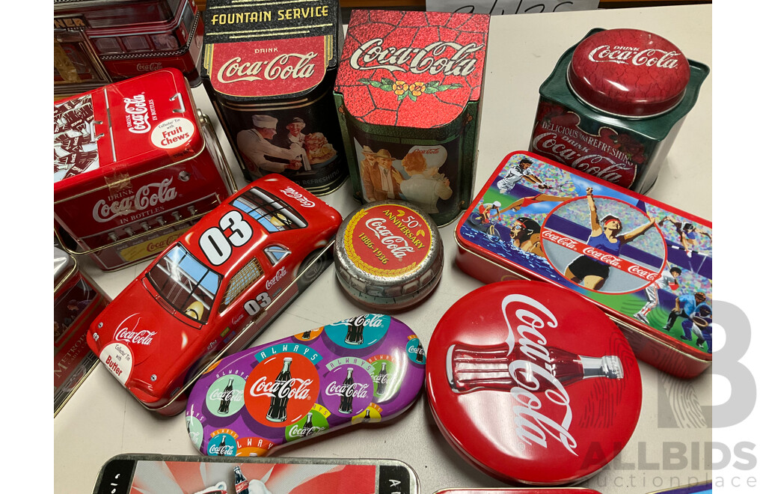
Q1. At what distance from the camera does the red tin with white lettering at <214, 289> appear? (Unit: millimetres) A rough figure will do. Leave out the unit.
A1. 486

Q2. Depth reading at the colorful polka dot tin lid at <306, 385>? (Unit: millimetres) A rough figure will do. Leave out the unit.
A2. 469

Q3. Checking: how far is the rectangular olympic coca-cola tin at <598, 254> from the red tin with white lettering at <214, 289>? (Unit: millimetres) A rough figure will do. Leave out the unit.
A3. 263

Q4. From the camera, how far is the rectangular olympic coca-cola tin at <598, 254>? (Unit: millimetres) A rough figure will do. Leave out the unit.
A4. 492

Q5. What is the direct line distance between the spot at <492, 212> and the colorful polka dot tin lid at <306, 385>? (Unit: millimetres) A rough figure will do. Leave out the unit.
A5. 179

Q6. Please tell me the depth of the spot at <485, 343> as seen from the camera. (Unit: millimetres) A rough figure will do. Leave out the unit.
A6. 451

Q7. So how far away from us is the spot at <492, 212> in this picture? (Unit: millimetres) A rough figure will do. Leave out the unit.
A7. 514

